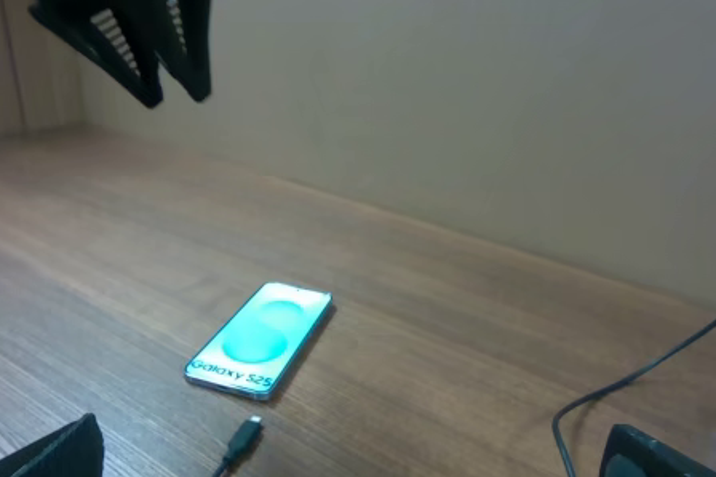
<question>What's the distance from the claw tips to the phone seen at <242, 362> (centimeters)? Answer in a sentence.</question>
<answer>The phone seen at <242, 362> is located 30.0 cm from the end effector's fingertips.</answer>
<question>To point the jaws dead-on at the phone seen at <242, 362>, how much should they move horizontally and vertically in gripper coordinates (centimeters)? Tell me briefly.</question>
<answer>You'd move 8.3 cm to the left and 15.6 cm down.</answer>
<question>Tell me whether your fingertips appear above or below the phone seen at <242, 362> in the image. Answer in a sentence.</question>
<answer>In the image, the fingertips are below the phone seen at <242, 362>.</answer>
